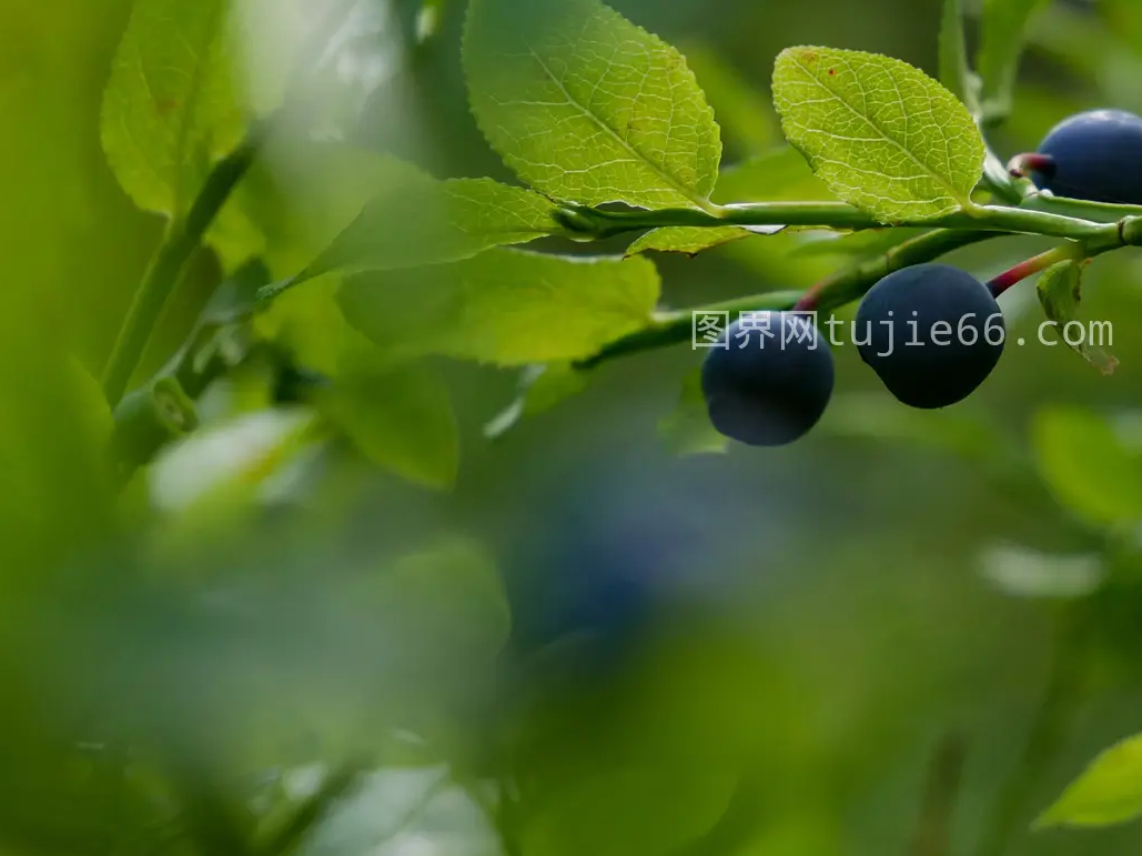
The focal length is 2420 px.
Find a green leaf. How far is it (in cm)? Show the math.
Location: (504, 308)
Opposite edges: (344, 312), (656, 295)
Span in pixels = √((656 - 344)² + (312 - 295)²) = 312 px
Physical span ≈ 1.6 cm
Depth = focal length × physical span / span in pixels = 2420 × 1.6 / 312 = 12.4 cm
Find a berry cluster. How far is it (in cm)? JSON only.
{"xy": [917, 305], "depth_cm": 12.0}
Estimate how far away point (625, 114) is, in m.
0.11
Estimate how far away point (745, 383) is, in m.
0.12
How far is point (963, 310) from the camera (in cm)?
12.0
